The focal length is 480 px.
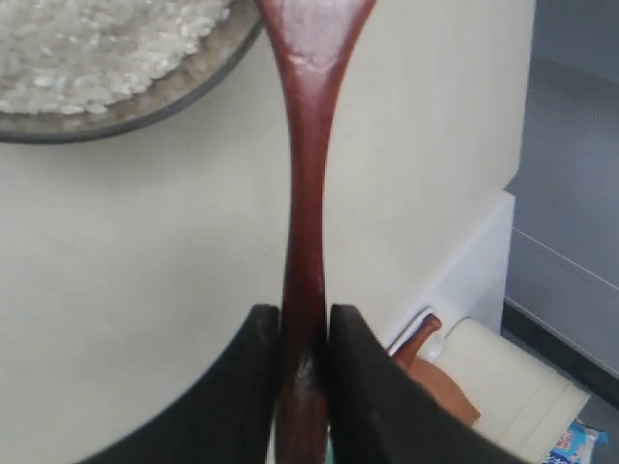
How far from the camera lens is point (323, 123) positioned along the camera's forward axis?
101mm

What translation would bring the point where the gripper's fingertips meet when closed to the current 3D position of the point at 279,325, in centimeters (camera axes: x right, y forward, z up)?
(-0.6, -1.6, 0.7)

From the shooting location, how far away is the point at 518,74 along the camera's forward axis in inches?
19.03

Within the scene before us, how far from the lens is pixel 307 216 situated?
10.3 centimetres

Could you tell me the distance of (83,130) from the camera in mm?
126

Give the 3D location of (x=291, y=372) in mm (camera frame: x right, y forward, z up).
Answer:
(-4, 105, -35)

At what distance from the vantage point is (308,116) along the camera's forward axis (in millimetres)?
100

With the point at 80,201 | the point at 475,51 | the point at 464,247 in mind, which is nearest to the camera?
the point at 80,201

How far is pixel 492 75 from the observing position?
1.455ft

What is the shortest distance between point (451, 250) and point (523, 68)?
9.04 inches

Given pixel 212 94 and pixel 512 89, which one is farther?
pixel 512 89

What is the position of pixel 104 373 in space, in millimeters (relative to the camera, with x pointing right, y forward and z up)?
(-115, 273, -92)

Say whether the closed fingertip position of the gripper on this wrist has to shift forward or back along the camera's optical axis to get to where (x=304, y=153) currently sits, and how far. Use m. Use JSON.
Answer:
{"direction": "back", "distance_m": 0.019}

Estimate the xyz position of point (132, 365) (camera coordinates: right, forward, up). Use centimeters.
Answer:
(-10.5, 28.6, -9.1)

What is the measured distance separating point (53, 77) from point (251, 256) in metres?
0.21

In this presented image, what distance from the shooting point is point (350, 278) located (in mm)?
437

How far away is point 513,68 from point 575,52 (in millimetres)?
426

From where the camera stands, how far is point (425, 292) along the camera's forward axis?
0.60 m

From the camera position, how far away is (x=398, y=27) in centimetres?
31.1

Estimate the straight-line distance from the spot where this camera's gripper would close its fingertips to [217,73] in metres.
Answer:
0.09

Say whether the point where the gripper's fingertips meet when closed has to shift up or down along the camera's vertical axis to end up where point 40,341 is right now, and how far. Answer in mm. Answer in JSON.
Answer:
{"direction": "down", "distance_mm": 30}

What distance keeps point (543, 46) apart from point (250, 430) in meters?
0.93

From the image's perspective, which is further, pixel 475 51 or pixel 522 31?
pixel 522 31

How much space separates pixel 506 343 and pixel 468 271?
17.1 centimetres

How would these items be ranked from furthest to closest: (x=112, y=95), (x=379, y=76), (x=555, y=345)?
(x=555, y=345), (x=379, y=76), (x=112, y=95)

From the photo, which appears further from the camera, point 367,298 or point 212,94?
point 367,298

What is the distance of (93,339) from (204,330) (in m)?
0.08
